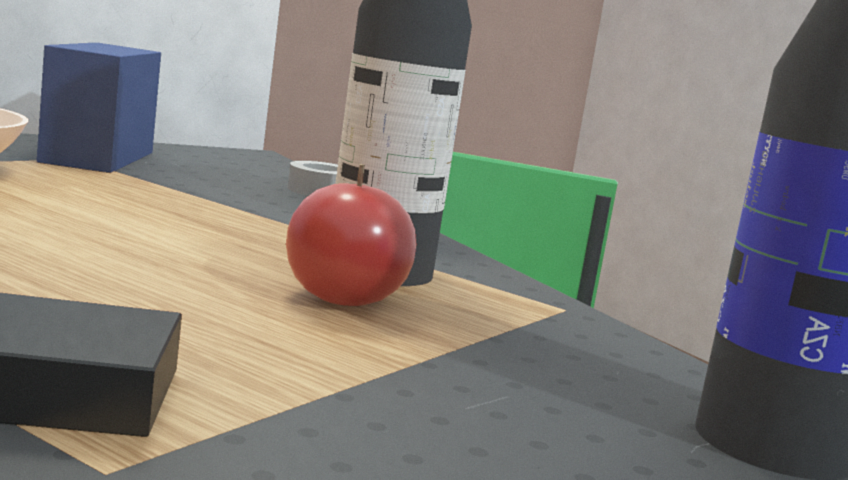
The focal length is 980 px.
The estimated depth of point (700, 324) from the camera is 374.0 cm.
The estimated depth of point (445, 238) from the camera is 65.3 cm.
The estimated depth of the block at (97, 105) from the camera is 68.9 cm.
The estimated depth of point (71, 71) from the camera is 68.3 cm.
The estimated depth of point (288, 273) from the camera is 50.8 cm.
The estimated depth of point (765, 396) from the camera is 34.5 cm.
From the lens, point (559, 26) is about 407.9 cm away.
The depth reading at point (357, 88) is 50.3 cm.
